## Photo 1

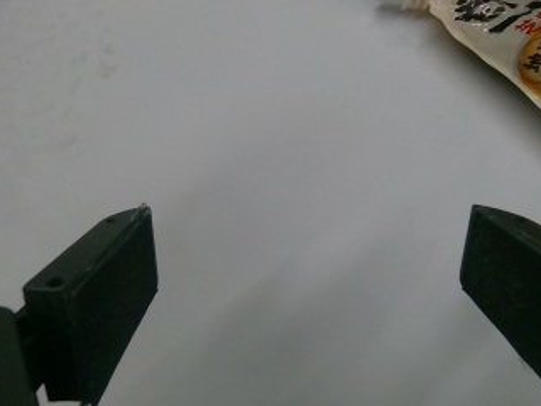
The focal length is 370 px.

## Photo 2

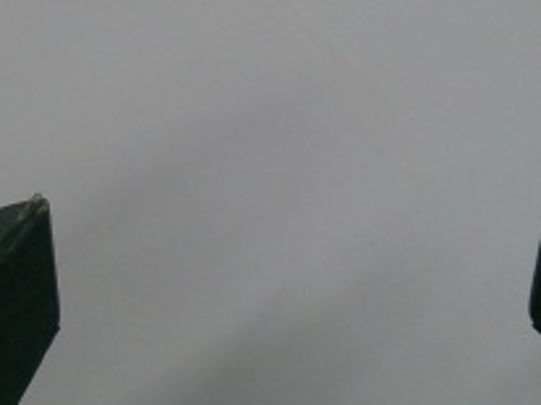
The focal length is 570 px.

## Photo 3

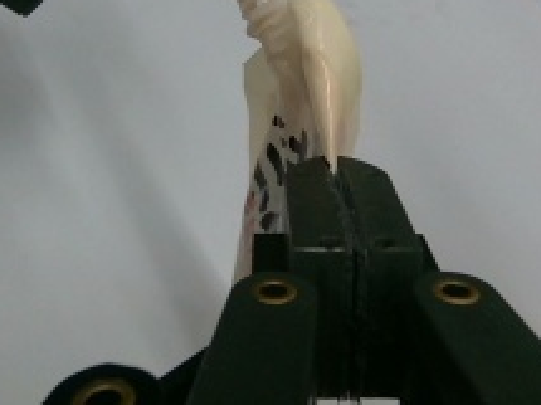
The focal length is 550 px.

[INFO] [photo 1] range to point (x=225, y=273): 145 millimetres
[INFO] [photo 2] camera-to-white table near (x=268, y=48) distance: 202 millimetres
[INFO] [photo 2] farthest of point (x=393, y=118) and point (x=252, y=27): point (x=252, y=27)
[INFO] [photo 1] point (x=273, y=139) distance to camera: 175 millimetres
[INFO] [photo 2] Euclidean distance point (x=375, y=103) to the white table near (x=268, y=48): 45 millimetres
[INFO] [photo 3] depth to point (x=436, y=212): 290 millimetres
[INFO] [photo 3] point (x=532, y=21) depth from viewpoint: 372 millimetres
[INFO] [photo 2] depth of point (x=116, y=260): 159 millimetres
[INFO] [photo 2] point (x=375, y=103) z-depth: 185 millimetres
